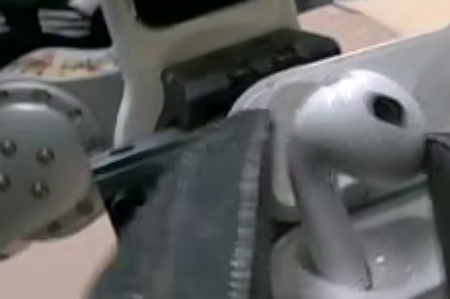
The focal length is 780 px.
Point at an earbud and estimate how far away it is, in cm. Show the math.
Position in the image: (361, 125)
Opposite edges: (311, 250), (386, 78)
Size in pixels = √((386 − 311)² + (250 − 78)²) = 188 px
Actual size ≈ 2.6 cm
Depth = focal length × actual size / size in pixels = 780 × 2.6 / 188 = 10.8 cm
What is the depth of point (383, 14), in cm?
72.0
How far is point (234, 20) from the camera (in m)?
0.19
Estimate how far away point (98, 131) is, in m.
0.26
